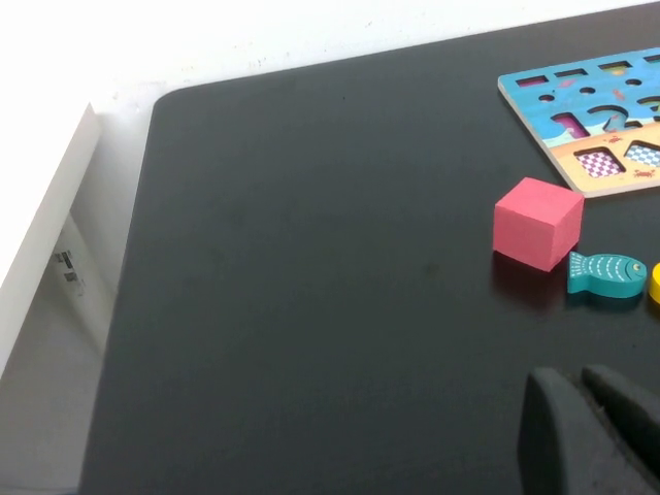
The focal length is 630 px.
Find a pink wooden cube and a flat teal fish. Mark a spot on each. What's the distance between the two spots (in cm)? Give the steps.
Pink wooden cube: pixel (536, 222), depth ≈ 31.2 cm
Flat teal fish: pixel (606, 276), depth ≈ 30.0 cm
Difference in the image plane ≈ 3.9 cm
Depth difference = 31.2 - 30.0 = 1.2 cm
Straight-line distance = √(difference in the image plane² + depth difference²) = √(3.9² + 1.2²) = 4.1 cm
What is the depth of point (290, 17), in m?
0.563
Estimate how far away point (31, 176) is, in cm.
46.7
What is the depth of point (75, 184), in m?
0.501
